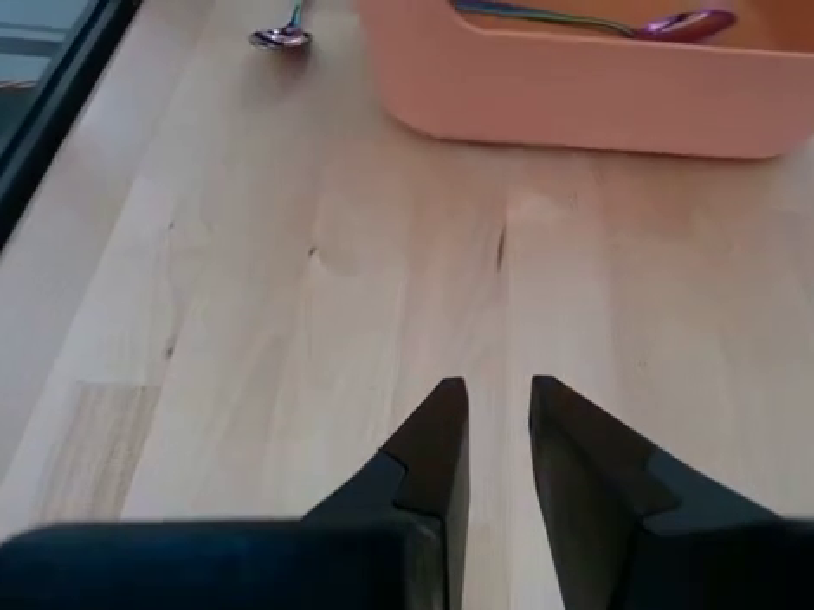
<question>Along the gripper's forward direction, how far do the fingertips have left to the utensil at (288, 37) (mm)? Digits only.</question>
<answer>267</answer>
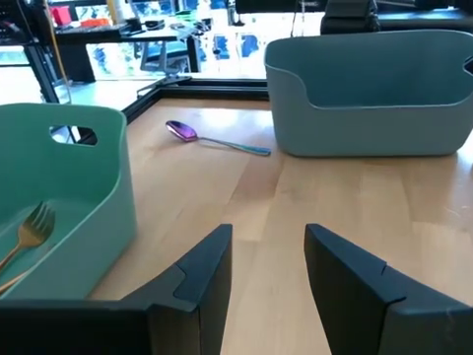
<question>Along the gripper's forward direction, how far do the fingertips have left to the gold fork at (36, 226) (mm)? Digits only.</question>
<answer>191</answer>
